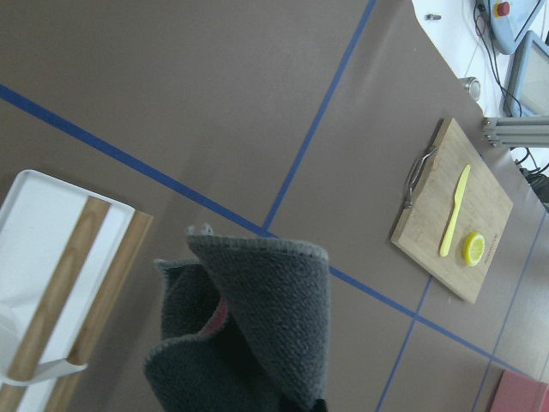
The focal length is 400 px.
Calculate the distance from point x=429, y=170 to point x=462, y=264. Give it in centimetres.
23 centimetres

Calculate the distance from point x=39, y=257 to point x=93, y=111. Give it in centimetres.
14 centimetres

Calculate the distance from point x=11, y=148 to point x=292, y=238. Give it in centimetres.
32 centimetres

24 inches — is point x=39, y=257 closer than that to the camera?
yes

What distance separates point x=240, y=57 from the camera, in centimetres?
44 centimetres

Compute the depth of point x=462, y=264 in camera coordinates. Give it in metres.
0.77 metres

